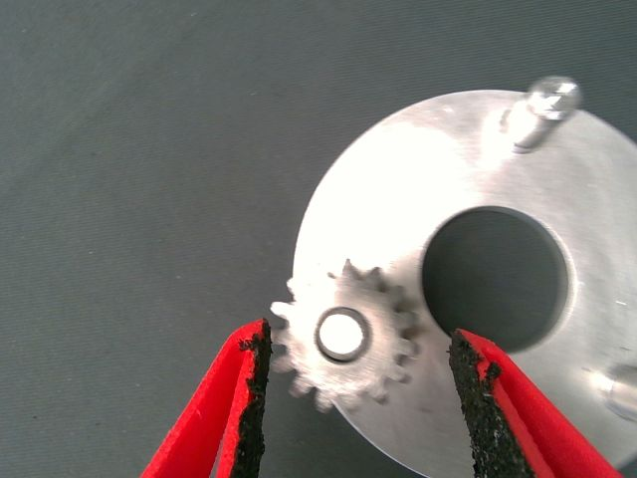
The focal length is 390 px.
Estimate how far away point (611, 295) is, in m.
0.125
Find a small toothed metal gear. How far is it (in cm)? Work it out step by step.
Pixel: (343, 341)
Edge pixels: (343, 270), (345, 406)
Size in the image = √((345 − 343)² + (406 − 270)²) = 136 px
Physical size ≈ 3.4 cm
Distance = focal length × physical size / size in the image = 390 × 3.4 / 136 = 9.8 cm
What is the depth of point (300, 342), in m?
0.095
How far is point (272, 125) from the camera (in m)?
0.147
